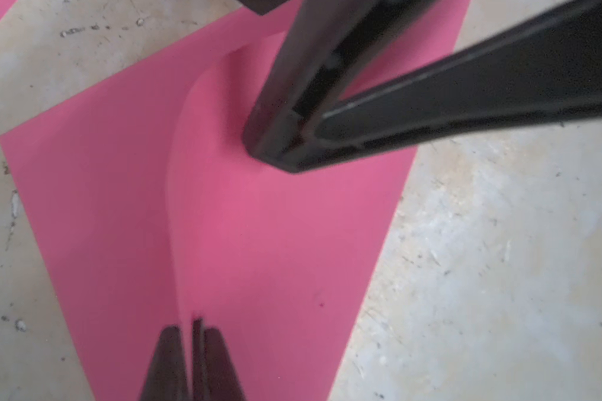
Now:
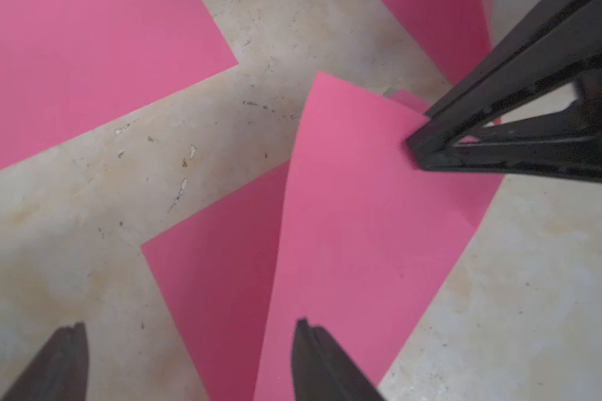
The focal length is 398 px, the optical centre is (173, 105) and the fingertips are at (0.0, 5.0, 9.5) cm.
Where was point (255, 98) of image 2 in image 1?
[76, 18]
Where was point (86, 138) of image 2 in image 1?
out of view
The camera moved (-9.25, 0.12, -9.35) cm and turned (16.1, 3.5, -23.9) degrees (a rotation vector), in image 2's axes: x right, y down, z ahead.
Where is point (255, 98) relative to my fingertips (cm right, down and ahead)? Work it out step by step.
Match in image 1: (76, 18)
Lens distortion: small
With the camera's turn undone = (76, 18) rotated by (-16.1, -3.5, 23.9) degrees = (74, 92)
Disparity in x = 74 − 255 = -181 px
Pixels from centre = 74 − 173 = -99 px
Depth = (focal length × move right − pixels from centre × move ahead) / disparity = (398 × (-9.25) − (-99) × (-9.35)) / (-181) = (-3681.5 − 925.65) / (-181) = -4607.15 / (-181) = 25.5 cm
Right of the camera = (x − centre x) × depth / focal length = (255 − 173) × 25.5 / 398 = 5.3 cm
Down from the camera = (y − centre y) × depth / focal length = (98 − 105) × 25.5 / 398 = -0.4 cm
From the fingertips = (right, down, depth) − fingertips = (5.3, -0.4, 25.5) − (0.0, 5.0, 9.5) = (5.3, -5.4, 16.0) cm
If I closed now, would that point be between the fingertips? no
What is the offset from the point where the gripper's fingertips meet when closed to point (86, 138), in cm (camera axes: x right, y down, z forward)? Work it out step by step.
Match in image 1: out of view, so can't triangulate
Estimated depth ≈ 23.7 cm
Right of the camera ≈ -5.2 cm
Down from the camera ≈ 1.8 cm
From the fingertips = (right, down, depth) − fingertips = (-5.2, 1.8, 23.7) − (0.0, 5.0, 9.5) = (-5.2, -3.2, 14.2) cm
If I closed now, would that point be between the fingertips? no
